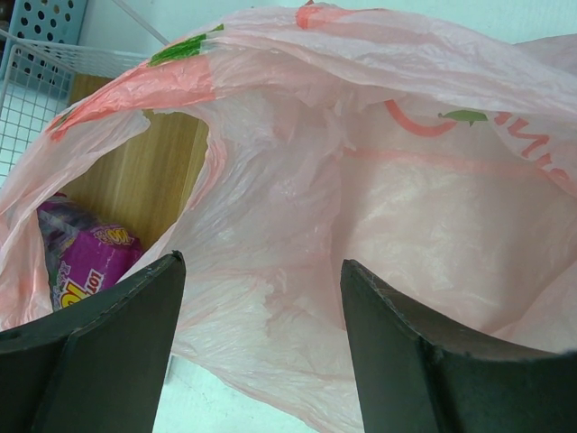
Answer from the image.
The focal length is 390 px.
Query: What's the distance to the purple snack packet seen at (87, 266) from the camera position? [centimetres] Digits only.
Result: 32.0
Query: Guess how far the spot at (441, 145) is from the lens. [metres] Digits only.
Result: 0.327
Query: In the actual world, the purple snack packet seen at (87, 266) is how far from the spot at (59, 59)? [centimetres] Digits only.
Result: 23.6
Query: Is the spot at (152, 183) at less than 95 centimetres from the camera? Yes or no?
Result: yes
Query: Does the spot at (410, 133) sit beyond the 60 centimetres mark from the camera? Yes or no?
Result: no
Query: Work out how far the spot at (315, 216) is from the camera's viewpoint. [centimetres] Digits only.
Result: 26.7
